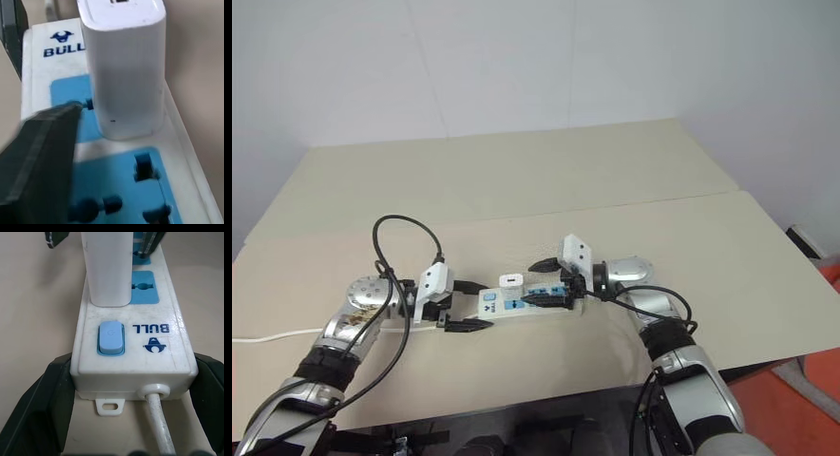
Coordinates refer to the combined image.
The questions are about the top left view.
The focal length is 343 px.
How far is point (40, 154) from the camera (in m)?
0.07
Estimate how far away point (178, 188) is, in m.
0.11
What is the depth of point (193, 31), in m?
0.21
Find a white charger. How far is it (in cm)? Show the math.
Location: (123, 55)
Edges: (87, 55), (165, 42)
Size in pixels = √((165 − 87)² + (55 − 42)²) = 79 px
Real size ≈ 2.3 cm
Depth = focal length × real size ÷ size in pixels = 343 × 2.3 ÷ 79 = 10.0 cm
